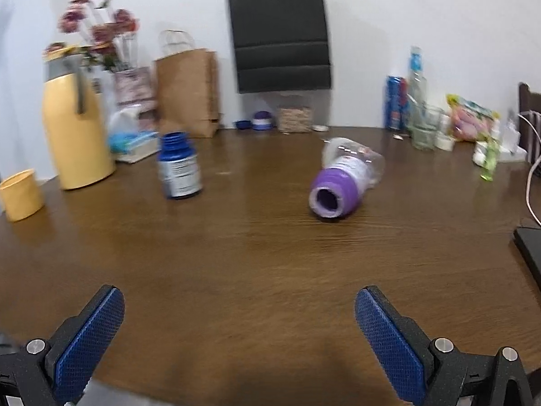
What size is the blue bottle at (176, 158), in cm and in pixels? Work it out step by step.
True span ≈ 10.3 cm
Endpoints: (171, 133), (184, 197)
Apparent span = √((184 − 171)² + (197 − 133)²) = 65 px
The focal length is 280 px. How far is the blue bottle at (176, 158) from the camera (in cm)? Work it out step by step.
Depth = focal length × true span ÷ apparent span = 280 × 10.3 ÷ 65 = 44.4 cm
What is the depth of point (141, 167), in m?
0.614
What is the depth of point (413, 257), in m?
0.263
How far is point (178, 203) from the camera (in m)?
0.433
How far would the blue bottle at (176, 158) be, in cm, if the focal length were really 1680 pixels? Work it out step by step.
Depth = focal length × true span ÷ apparent span = 1680 × 10.3 ÷ 65 = 266.2 cm
